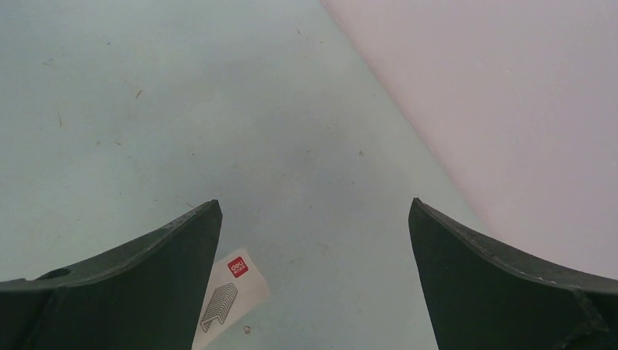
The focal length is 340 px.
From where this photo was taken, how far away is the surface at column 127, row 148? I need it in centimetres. 17.9
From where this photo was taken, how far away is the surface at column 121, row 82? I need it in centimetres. 18.9
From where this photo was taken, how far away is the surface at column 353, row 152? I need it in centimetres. 27.7
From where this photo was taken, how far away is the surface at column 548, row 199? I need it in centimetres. 30.1
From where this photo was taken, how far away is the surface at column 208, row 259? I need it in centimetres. 13.5
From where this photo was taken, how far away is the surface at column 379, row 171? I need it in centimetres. 28.7
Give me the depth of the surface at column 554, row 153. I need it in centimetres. 27.8
